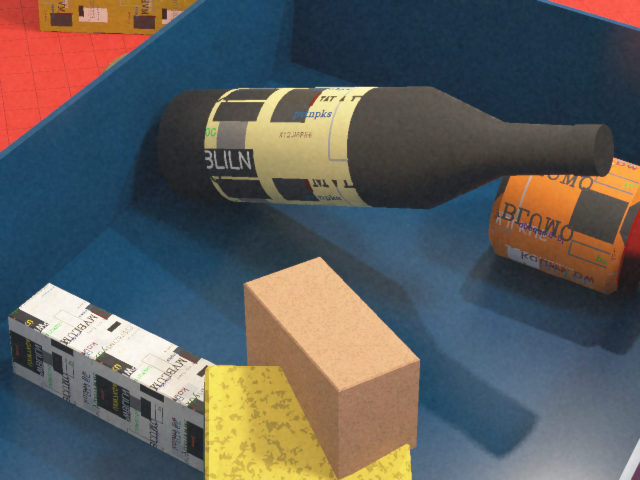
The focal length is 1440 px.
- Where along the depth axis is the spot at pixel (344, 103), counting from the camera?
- That's 35 inches.
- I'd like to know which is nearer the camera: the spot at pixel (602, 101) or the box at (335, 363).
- Pretty sure it's the box at (335, 363).
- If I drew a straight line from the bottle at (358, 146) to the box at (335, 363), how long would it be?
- Roughly 8 inches.
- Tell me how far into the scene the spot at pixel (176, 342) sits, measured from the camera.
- Roughly 35 inches.
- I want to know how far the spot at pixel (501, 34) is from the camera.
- Close to 41 inches.
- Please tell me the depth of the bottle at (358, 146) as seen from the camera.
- I'd estimate 34 inches.
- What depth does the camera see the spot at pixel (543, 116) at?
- 42 inches, roughly.
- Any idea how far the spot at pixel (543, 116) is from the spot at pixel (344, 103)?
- Just about 9 inches.
